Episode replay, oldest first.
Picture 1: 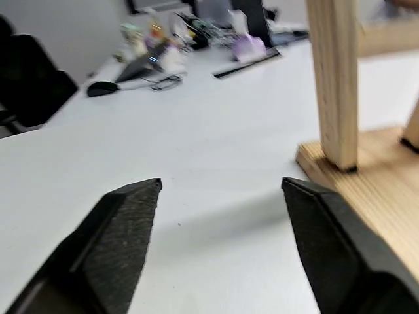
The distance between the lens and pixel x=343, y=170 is 8.7 inches.
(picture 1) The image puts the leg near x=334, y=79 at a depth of 6.9 inches.
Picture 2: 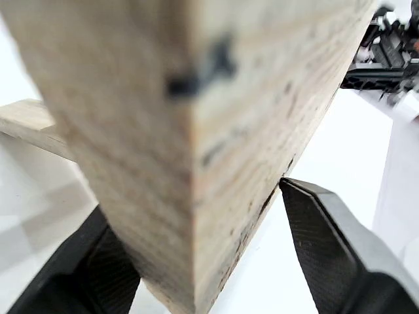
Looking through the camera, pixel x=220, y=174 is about 1.4 inches away.
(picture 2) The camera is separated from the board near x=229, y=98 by 1.1 inches.
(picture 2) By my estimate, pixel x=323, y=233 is 2.4 inches from the camera.
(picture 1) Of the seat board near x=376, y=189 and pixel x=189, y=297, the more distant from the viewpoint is the seat board near x=376, y=189.
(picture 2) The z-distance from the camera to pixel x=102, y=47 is 0.9 inches.
